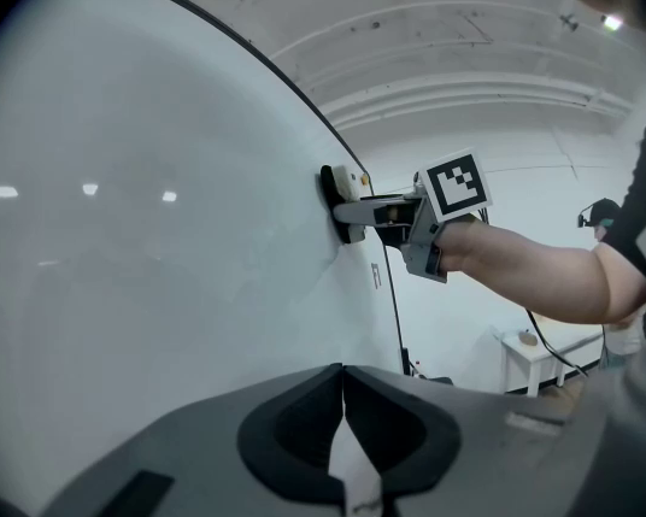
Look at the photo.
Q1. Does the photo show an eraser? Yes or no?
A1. yes

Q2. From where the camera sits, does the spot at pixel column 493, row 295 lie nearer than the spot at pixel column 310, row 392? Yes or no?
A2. no

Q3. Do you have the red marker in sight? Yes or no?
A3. no

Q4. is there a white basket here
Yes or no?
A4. no

